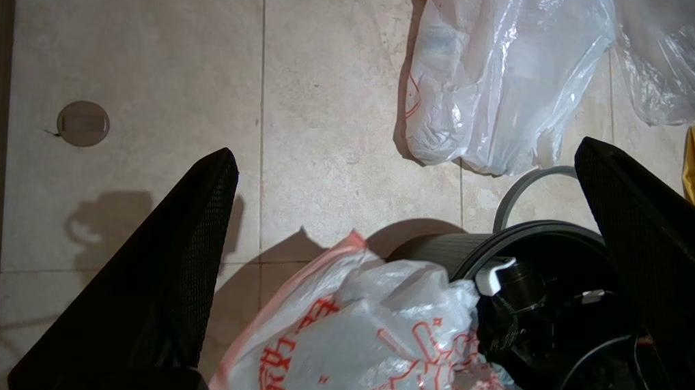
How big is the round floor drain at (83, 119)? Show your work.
True size ≈ 5.8 cm
Opposite edges: (83, 101), (83, 146)
Size in the image = 146 − 101 = 45 px
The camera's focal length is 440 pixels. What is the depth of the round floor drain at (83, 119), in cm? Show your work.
Distance = focal length × true size / size in the image = 440 × 5.8 / 45 = 56.7 cm
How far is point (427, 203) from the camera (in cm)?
68.2
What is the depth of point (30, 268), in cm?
52.9
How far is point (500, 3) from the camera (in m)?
0.560
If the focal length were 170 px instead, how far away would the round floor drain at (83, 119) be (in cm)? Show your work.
Distance = focal length × true size / size in the image = 170 × 5.8 / 45 = 21.9 cm
